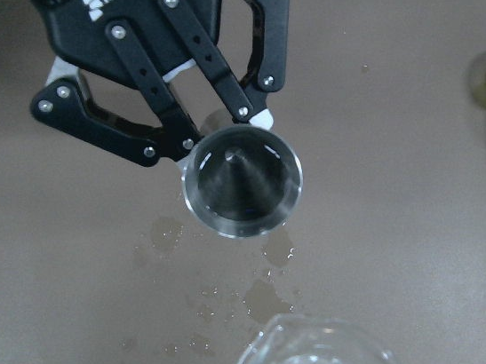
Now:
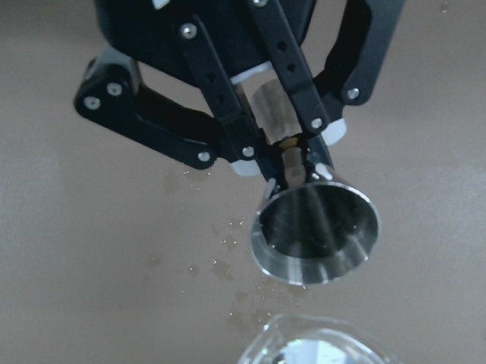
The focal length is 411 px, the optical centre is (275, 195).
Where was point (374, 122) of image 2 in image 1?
[327, 173]
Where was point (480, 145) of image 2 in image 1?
[431, 181]
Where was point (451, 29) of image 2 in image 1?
[376, 86]
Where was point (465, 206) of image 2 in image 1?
[435, 243]
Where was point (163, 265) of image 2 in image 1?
[139, 347]
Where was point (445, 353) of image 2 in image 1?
out of view
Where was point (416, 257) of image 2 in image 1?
[401, 304]
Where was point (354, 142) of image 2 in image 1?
[313, 194]
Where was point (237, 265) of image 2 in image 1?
[217, 338]
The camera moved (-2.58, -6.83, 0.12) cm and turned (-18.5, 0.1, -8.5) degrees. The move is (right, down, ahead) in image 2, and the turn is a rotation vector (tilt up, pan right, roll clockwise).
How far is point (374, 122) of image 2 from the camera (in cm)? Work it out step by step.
In image 1: (327, 173)
Lens distortion: small
Without the rotation = (327, 173) rotated by (18.5, -0.1, 8.5) degrees = (343, 42)
Parallax in y = 42 - 122 = -80 px
Pixels from centre = 42 - 195 = -153 px
Depth = (focal length · move down - pixels from centre · move ahead) / parallax = (411 · (-6.83) - (-153) · 0.12) / (-80) = (-2807.13 - (-18.36)) / (-80) = -2788.77 / (-80) = 34.9 cm
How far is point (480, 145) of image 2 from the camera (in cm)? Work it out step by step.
In image 1: (431, 181)
Lens distortion: small
Without the rotation = (431, 181) rotated by (18.5, -0.1, 8.5) degrees = (450, 68)
Parallax in y = 68 - 145 = -77 px
Pixels from centre = 68 - 195 = -127 px
Depth = (focal length · move down - pixels from centre · move ahead) / parallax = (411 · (-6.83) - (-127) · 0.12) / (-77) = (-2807.13 - (-15.24)) / (-77) = -2791.89 / (-77) = 36.3 cm
